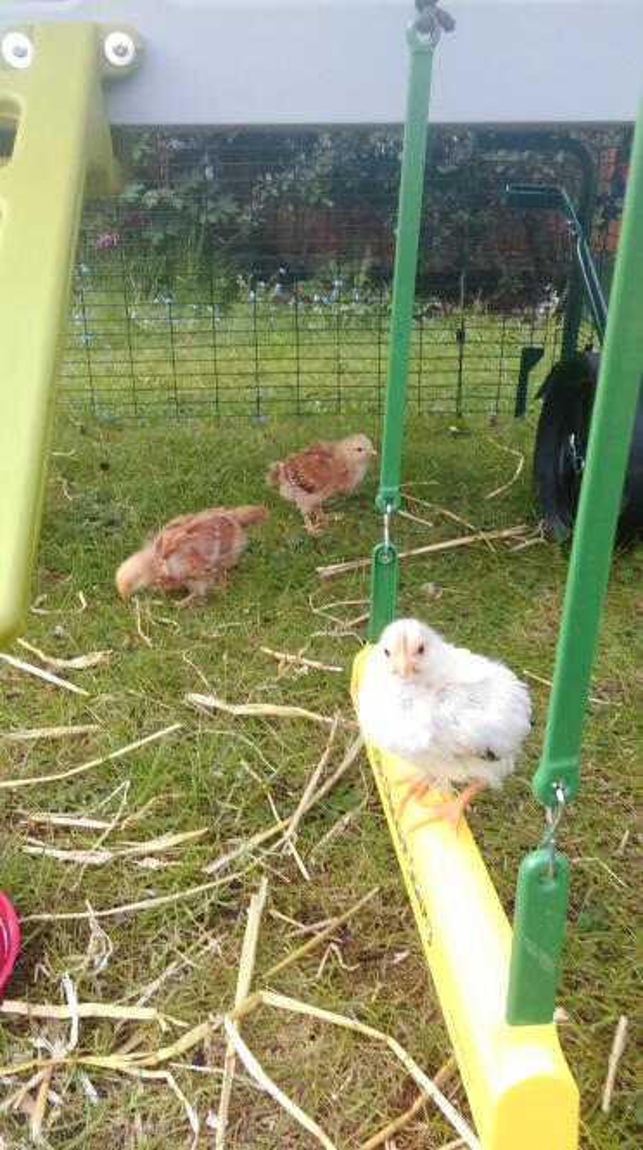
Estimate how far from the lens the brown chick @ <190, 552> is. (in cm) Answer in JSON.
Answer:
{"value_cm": 144.2}
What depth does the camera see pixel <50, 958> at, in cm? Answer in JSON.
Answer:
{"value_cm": 105.5}
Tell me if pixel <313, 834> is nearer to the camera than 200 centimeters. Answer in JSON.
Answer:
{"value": true}
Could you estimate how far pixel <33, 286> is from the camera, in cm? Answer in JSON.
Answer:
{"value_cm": 95.4}
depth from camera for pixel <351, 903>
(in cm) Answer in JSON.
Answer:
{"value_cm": 108.7}
